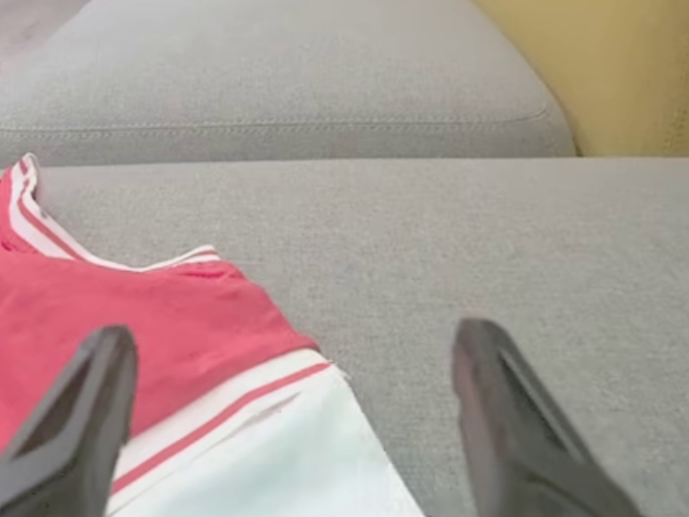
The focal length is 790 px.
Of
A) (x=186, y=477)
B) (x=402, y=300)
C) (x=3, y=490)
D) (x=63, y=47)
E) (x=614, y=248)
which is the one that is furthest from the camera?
(x=63, y=47)

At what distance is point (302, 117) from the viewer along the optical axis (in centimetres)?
67.2

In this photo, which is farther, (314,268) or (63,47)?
(63,47)

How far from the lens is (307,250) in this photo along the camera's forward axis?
35.7cm

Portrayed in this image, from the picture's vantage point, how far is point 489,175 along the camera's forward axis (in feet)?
1.51

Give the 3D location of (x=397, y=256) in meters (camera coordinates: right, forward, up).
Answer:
(0.023, 0.354, 0.001)

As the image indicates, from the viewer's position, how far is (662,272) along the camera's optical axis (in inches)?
13.87

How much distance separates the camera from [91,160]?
67.3cm

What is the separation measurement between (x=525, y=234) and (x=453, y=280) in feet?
0.20

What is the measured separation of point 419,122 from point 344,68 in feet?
0.33

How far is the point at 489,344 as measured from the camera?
0.331ft

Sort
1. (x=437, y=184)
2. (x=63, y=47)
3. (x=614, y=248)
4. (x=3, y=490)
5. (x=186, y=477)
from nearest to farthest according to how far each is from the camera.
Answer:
(x=3, y=490), (x=186, y=477), (x=614, y=248), (x=437, y=184), (x=63, y=47)

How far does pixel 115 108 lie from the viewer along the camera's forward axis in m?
0.68

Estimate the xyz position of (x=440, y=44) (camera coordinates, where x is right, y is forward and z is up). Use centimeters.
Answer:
(9.5, 81.0, 21.5)

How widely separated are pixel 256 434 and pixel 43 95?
0.57 m

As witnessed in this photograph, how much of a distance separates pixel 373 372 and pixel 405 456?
41 mm

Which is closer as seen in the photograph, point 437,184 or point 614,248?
point 614,248

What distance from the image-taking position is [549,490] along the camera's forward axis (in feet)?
0.26

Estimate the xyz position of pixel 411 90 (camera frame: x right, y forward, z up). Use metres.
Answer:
(0.058, 0.701, 0.147)

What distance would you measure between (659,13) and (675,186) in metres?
0.23

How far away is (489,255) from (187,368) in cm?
15.9

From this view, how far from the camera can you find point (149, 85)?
2.308ft

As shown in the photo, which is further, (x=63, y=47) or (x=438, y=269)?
(x=63, y=47)
